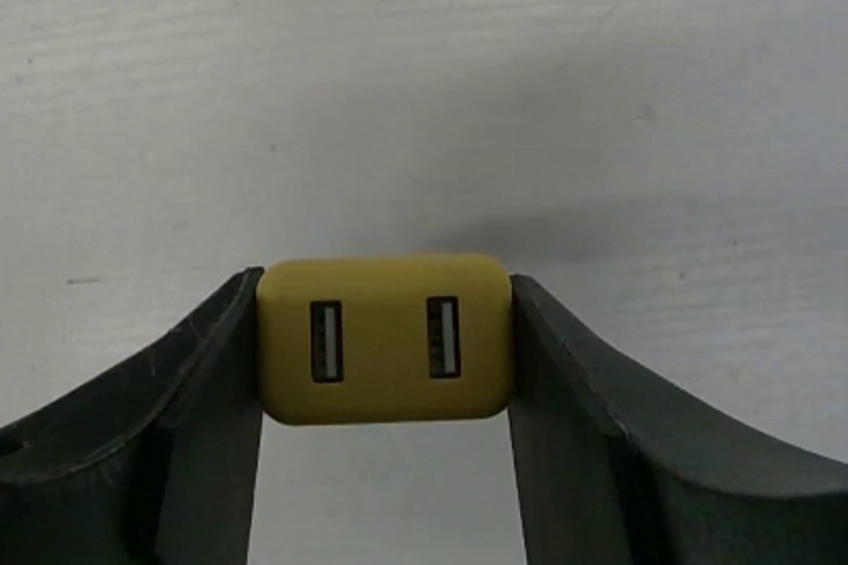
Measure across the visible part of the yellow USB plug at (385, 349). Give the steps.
Physical size ≈ 2.5 cm
Edges: (382, 256), (388, 421)
Apparent size = sqrt((388 - 382)^2 + (421 - 256)^2) = 165 px
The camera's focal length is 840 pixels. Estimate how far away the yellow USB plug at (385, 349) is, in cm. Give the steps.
Distance from the camera = focal length * physical size / apparent size = 840 * 2.5 / 165 = 12.7 cm
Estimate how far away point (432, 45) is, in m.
0.198
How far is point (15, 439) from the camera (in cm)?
7.8
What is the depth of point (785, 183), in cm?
18.9
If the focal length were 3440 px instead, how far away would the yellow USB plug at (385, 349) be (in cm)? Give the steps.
Distance from the camera = focal length * physical size / apparent size = 3440 * 2.5 / 165 = 52.1 cm
